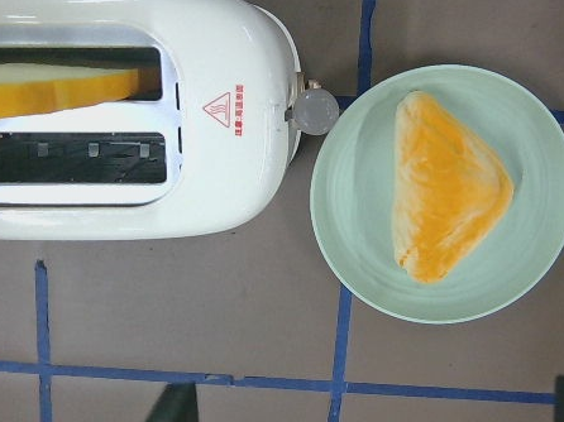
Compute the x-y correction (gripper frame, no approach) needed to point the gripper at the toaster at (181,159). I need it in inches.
Left by 3.4 inches, up by 2.1 inches.

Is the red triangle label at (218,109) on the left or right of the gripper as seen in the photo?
Left.

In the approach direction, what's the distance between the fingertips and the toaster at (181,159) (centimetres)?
14.0 centimetres.

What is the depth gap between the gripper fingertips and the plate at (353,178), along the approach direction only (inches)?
11.5 inches.

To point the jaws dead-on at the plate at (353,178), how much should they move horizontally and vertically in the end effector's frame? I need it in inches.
Right by 0.2 inches, up by 1.2 inches.

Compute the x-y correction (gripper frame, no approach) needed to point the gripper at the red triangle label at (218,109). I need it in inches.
Left by 2.6 inches, up by 3.1 inches.

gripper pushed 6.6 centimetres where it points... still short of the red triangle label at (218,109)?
Yep.

